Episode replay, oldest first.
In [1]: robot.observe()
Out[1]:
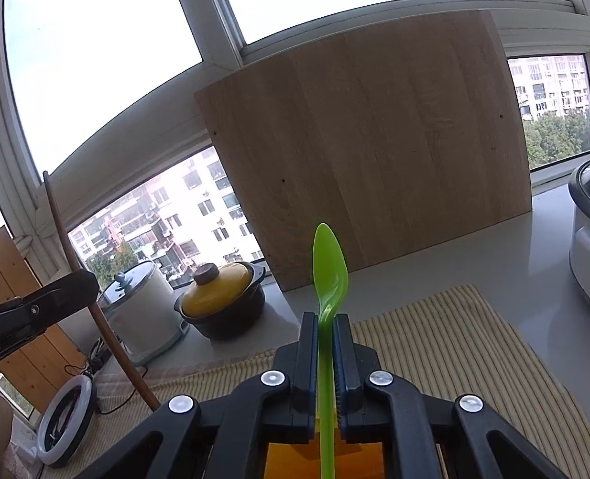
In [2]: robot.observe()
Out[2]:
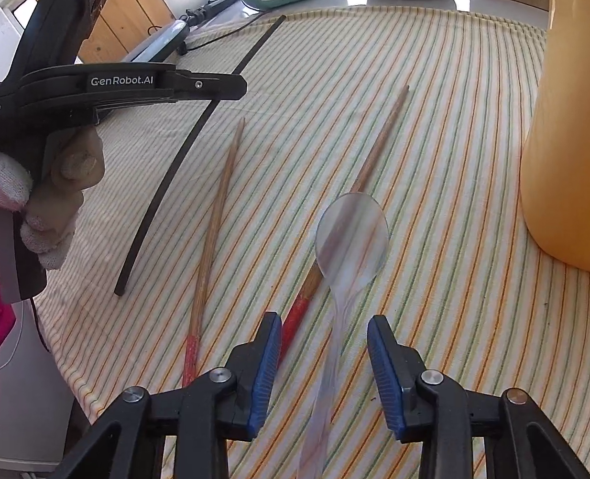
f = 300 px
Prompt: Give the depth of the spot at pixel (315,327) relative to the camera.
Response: about 140 mm

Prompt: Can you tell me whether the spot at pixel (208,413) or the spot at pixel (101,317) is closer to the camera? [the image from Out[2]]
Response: the spot at pixel (208,413)

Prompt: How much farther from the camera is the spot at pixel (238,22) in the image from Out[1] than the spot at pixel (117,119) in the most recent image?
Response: 113 mm

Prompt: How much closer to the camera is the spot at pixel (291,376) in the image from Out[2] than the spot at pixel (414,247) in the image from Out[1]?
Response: 385 mm

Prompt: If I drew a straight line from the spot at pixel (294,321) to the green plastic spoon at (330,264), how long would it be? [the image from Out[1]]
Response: about 376 mm

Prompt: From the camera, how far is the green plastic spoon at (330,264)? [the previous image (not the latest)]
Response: about 137 mm

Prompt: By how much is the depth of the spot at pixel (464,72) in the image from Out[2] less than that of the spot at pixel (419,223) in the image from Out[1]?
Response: 311 mm

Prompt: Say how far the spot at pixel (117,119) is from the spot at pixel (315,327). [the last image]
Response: about 396 mm

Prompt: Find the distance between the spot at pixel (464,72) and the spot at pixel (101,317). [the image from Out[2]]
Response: about 354 mm

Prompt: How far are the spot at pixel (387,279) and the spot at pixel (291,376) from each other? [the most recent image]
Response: about 67 mm

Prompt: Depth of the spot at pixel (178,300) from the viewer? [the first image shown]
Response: about 551 mm

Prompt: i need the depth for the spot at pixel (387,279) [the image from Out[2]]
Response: about 139 mm

